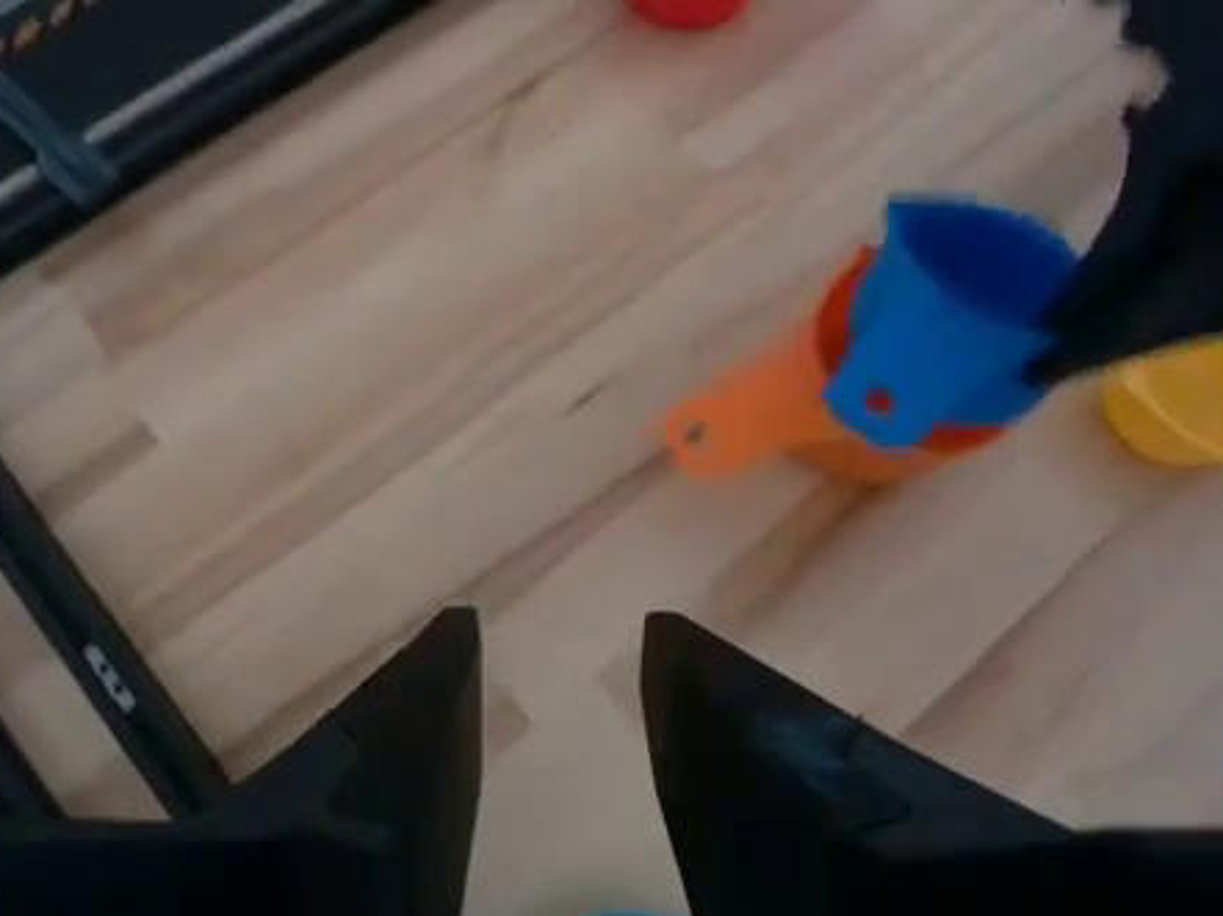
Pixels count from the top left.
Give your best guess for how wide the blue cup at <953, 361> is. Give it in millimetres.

About 54 mm.

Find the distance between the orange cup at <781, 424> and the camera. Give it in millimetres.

About 328 mm.

